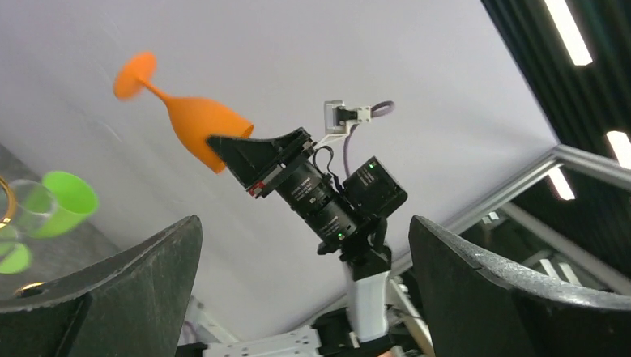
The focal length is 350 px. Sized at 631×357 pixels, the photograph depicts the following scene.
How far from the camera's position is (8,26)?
66.3cm

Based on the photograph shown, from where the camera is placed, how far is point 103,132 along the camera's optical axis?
0.738 metres

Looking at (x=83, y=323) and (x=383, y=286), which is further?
(x=383, y=286)

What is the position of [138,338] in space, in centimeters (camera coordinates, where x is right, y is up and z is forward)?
(-4.6, -4.2, 9.1)

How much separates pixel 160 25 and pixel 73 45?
17.9 centimetres

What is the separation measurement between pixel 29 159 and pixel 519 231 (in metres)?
5.007

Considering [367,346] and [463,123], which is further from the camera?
[463,123]

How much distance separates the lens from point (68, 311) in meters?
0.064

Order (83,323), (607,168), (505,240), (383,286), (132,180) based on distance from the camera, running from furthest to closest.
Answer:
(505,240)
(132,180)
(607,168)
(383,286)
(83,323)

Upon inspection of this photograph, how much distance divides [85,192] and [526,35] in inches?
116.90

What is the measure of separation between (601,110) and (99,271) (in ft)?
10.115

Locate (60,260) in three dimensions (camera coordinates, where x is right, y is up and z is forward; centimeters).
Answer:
(-47.1, -15.1, 63.5)

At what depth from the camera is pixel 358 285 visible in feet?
1.610

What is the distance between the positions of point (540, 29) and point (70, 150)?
2792mm

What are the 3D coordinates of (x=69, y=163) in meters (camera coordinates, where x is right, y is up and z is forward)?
(-0.539, 0.032, 0.753)

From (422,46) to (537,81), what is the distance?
2666 mm

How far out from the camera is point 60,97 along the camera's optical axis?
0.710 meters

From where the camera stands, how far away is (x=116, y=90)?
0.445 meters

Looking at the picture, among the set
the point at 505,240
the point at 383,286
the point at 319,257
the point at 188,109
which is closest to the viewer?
the point at 188,109

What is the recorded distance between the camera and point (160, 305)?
0.104 m

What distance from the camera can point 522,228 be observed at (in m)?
4.380

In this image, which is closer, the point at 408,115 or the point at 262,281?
the point at 408,115

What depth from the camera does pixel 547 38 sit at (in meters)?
2.377
